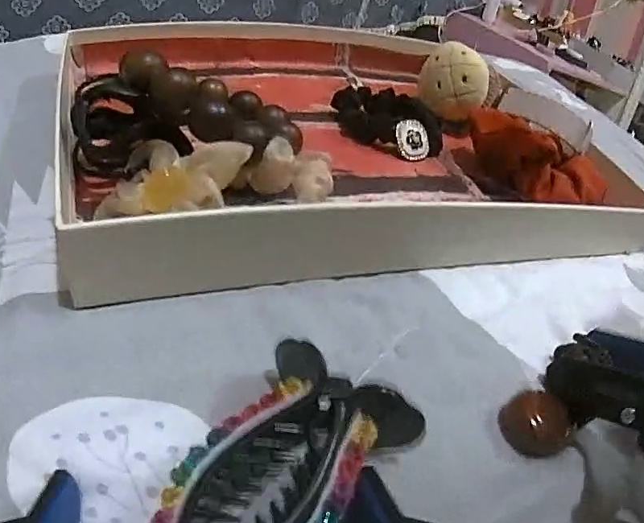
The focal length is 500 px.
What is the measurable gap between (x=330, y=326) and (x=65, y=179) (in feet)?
0.35

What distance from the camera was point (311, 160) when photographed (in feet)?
0.64

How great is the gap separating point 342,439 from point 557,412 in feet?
0.27

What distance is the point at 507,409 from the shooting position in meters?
0.15

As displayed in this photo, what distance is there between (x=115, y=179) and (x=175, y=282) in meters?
0.07

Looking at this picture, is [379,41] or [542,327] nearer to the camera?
[542,327]

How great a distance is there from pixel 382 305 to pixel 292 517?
3.78 inches

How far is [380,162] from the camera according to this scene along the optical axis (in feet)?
0.86

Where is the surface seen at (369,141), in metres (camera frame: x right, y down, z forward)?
(0.029, -0.069, 0.278)

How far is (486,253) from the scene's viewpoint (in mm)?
209

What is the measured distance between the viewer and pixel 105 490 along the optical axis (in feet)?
0.34

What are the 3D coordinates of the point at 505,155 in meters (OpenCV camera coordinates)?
(0.103, -0.060, 0.258)

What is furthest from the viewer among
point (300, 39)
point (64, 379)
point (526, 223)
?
point (300, 39)

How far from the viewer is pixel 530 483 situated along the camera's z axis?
0.441ft

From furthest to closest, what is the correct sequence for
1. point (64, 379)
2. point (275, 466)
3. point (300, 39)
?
point (300, 39) > point (64, 379) > point (275, 466)

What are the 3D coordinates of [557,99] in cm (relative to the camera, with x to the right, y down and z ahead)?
(27.4, -19.0, 50.0)

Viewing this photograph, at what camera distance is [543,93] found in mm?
496

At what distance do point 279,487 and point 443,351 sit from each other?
0.09m

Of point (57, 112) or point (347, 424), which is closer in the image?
point (347, 424)

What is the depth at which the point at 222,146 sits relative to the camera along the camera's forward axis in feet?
0.57

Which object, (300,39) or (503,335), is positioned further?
(300,39)

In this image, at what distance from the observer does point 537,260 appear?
0.23 meters

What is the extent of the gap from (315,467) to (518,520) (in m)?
0.07
